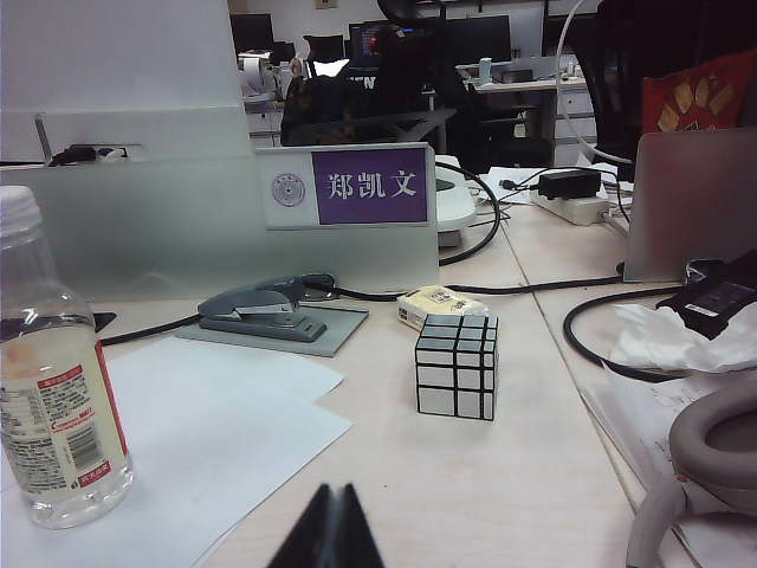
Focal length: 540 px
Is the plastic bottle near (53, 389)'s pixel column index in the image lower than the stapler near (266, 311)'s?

yes

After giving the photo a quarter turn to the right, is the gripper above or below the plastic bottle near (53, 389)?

below

